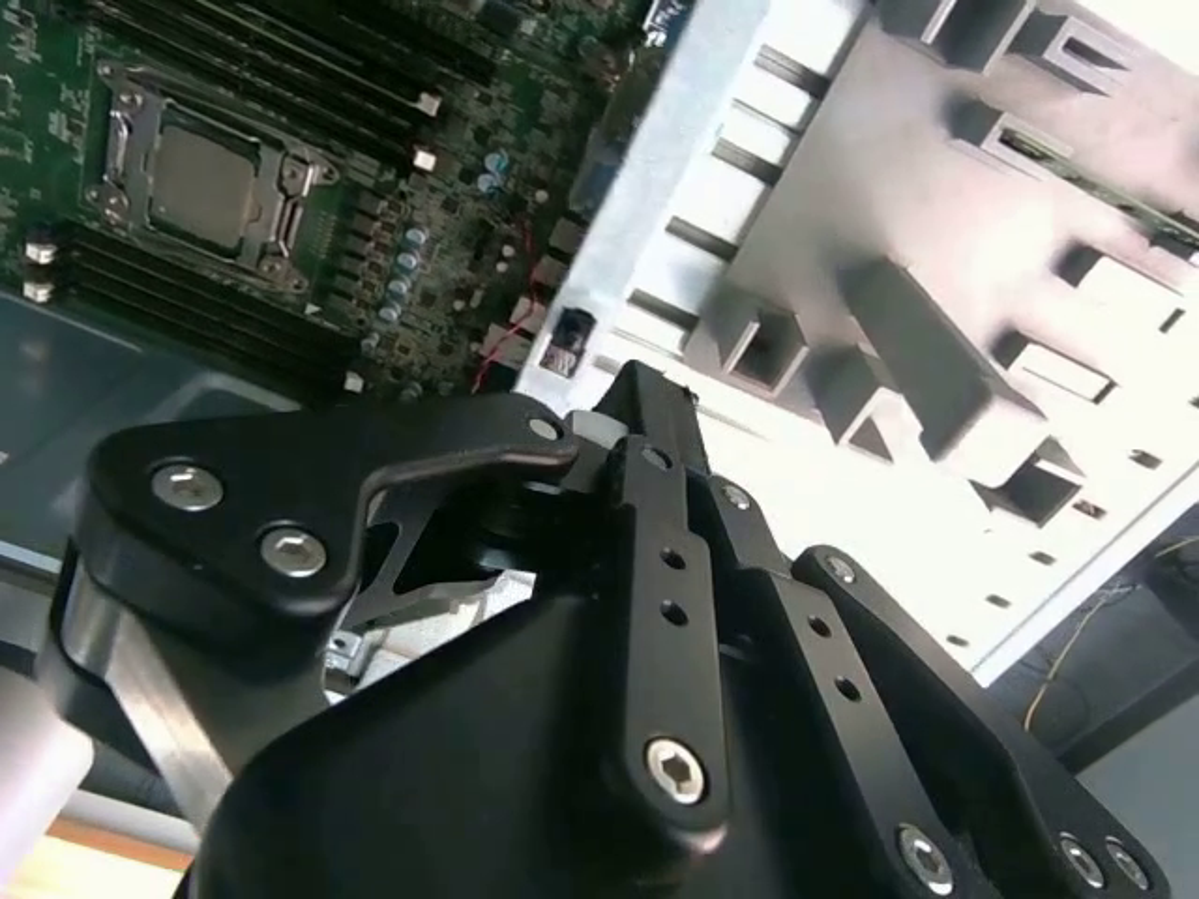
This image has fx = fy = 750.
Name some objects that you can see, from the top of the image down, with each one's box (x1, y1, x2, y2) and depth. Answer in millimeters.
green motherboard: [0, 0, 665, 399]; 325 mm
metal server chassis: [39, 365, 1169, 899]; 72 mm

